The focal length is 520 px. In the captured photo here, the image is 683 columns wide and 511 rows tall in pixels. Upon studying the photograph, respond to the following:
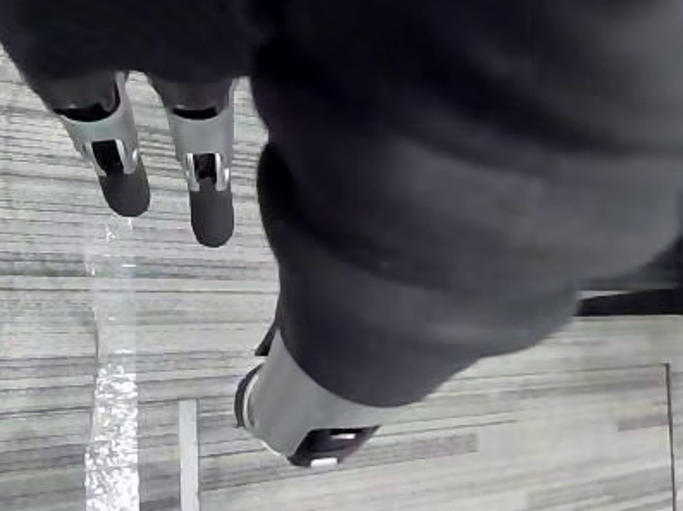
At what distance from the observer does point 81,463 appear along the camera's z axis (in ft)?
1.69

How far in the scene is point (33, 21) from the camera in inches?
2.65

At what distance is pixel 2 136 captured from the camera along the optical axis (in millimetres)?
523

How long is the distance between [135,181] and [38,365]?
423mm

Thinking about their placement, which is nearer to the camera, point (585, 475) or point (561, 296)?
point (561, 296)

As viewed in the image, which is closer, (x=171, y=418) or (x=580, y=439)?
(x=171, y=418)

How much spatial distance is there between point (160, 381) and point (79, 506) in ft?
0.52

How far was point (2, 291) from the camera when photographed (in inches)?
19.75

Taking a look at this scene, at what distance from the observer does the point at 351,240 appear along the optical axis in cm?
6.1

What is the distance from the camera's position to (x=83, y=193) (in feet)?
1.83

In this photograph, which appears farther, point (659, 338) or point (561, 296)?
point (659, 338)

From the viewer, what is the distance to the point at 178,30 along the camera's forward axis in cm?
6.6

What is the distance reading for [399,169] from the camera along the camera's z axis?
0.174 ft

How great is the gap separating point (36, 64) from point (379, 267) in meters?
0.06

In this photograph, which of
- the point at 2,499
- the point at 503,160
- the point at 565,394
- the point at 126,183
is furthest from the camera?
the point at 565,394

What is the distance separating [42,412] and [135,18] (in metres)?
0.56

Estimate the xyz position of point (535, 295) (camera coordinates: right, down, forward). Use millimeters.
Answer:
(25, 5, 71)

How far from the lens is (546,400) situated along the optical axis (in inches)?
36.99

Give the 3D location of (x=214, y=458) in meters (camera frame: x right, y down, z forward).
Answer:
(-0.153, 0.246, 0.594)

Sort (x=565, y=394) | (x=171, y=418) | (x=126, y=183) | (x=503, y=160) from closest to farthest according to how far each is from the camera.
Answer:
(x=503, y=160) → (x=126, y=183) → (x=171, y=418) → (x=565, y=394)

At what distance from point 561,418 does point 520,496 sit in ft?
0.54

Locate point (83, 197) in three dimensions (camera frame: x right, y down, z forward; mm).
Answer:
(-288, -65, 558)

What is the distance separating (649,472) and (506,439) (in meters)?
0.44
